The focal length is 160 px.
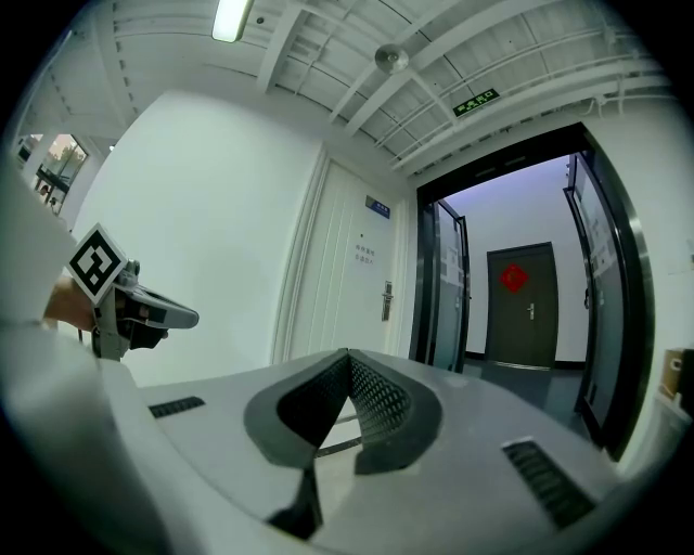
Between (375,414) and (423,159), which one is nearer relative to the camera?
(375,414)

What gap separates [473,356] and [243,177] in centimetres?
387.0

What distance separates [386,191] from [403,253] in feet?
1.74

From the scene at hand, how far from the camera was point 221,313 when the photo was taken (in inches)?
23.78

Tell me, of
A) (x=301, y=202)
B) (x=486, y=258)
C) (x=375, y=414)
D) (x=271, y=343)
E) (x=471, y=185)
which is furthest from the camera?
(x=486, y=258)

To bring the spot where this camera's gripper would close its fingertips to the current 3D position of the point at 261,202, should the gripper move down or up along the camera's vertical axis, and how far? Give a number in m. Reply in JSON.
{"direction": "up", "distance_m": 0.414}

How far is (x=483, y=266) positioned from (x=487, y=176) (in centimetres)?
223.4

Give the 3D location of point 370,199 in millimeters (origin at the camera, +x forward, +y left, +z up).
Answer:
(1163, -159, 559)

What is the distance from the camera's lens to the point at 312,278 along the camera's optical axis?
88.1 cm

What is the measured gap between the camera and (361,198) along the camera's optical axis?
43.75 inches

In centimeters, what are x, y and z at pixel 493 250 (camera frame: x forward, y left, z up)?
(245.4, -269.4, 43.7)

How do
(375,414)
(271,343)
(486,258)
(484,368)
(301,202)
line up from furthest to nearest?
(486,258) > (484,368) > (301,202) > (271,343) > (375,414)

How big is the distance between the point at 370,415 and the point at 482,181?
1665 millimetres

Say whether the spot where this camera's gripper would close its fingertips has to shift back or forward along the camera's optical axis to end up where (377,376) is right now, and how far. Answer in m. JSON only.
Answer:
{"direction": "back", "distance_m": 0.026}

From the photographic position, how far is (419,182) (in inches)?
55.96

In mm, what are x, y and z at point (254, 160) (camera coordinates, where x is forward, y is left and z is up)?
(694, 502, 601)

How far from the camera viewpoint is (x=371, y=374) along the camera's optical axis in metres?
0.09

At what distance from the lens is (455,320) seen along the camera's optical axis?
1463 millimetres

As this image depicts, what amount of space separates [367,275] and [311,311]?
0.45 metres

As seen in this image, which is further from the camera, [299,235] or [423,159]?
[423,159]

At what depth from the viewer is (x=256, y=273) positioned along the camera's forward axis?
27.79 inches

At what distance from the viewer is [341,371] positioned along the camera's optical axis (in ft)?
0.31

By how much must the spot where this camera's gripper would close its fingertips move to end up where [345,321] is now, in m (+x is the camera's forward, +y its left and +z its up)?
(0.888, 0.016, -0.239)

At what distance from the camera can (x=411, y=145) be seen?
42.81 inches

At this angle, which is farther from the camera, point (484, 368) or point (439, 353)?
point (484, 368)

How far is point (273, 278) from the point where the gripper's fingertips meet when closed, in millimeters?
739

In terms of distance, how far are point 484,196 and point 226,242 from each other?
4235 millimetres
